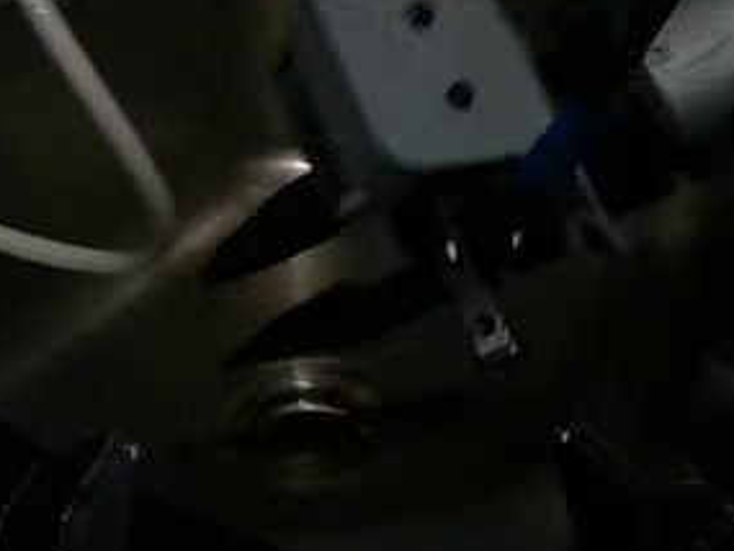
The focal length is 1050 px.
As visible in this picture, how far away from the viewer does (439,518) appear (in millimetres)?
517

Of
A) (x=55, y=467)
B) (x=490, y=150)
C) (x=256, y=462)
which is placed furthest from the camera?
(x=256, y=462)

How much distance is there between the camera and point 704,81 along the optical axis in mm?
275

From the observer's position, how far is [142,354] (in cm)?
60.4

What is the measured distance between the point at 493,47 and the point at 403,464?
320 millimetres

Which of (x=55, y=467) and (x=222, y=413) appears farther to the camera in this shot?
(x=222, y=413)

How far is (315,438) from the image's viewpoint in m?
0.567

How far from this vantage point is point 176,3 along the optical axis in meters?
0.645

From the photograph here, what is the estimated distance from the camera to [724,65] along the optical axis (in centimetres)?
27.5

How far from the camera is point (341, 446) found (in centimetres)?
56.3

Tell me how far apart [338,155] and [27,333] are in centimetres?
35.6

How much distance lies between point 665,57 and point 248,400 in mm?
363

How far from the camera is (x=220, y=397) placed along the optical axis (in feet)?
1.923

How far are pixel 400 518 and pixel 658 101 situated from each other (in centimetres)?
29.9

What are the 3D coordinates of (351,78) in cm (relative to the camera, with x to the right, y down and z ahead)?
(-0.4, -4.7, 25.5)

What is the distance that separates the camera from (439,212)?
28.0 centimetres

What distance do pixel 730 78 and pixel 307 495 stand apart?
1.076 feet

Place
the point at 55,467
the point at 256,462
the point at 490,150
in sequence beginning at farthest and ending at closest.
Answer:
1. the point at 256,462
2. the point at 490,150
3. the point at 55,467

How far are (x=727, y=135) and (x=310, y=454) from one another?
32.9cm

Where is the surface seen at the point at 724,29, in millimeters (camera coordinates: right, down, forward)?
(89, -62, 275)

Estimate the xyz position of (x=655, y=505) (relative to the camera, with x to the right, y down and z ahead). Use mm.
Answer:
(24, 19, 89)

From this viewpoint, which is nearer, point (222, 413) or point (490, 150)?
point (490, 150)
